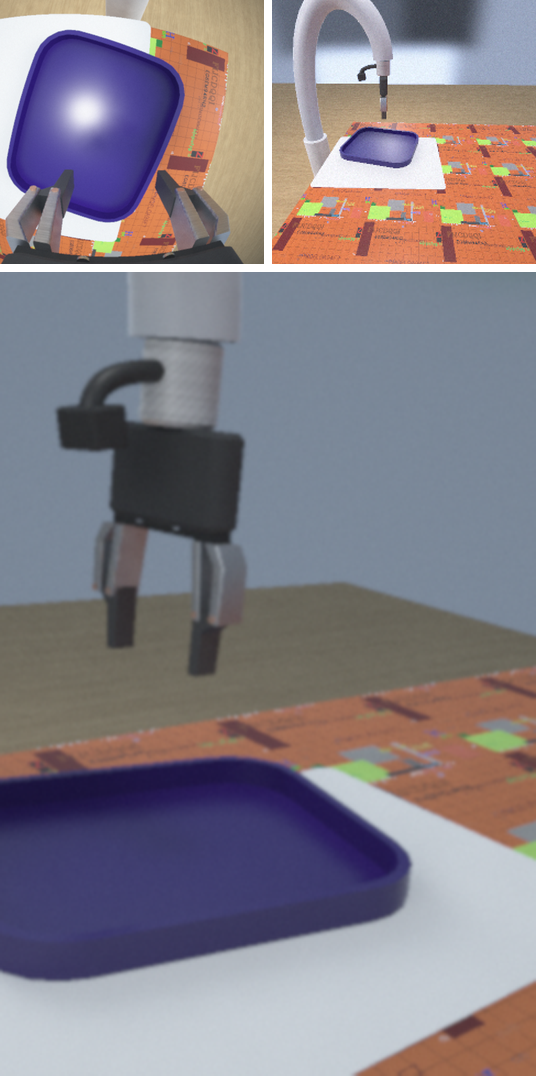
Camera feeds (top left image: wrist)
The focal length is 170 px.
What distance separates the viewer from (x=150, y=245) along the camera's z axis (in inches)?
12.40

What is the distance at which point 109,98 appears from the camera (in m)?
0.245

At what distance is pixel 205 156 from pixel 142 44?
0.710ft

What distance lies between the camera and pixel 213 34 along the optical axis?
3.861 ft

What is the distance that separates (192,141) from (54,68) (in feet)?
0.818

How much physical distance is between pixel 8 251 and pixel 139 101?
0.468 m

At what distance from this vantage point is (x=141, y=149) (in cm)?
26.5

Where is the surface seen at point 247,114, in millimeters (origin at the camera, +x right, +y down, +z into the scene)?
(1088, -142, 1352)

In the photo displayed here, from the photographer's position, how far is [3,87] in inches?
8.54

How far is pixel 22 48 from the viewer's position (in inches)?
8.30

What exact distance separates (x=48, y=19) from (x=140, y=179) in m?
0.303

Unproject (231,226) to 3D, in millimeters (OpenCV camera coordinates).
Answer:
(1225, 1094, 1601)

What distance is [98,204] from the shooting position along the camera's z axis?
27.3 centimetres

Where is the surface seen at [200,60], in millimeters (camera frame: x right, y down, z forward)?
(120, -116, 259)

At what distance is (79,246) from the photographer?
29.3cm

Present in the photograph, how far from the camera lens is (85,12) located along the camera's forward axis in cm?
100.8
